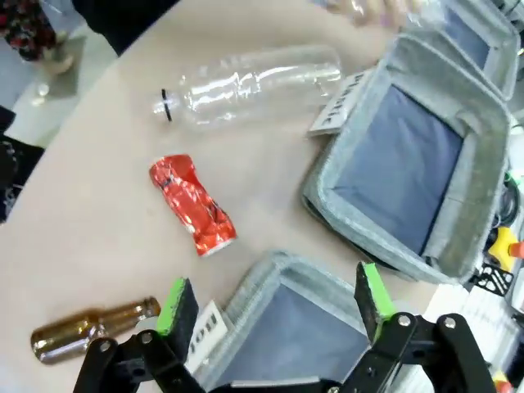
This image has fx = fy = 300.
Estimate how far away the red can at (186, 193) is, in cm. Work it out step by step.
Real size ≈ 11.9 cm
Edge pixels: (163, 156), (220, 247)
Size in the image = √((220 - 163)² + (247 - 156)²) = 107 px
Depth = focal length · real size / size in the image = 300 · 11.9 / 107 = 33.4 cm
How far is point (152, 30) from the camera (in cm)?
38.4
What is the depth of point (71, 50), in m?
1.078
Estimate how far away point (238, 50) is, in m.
0.397
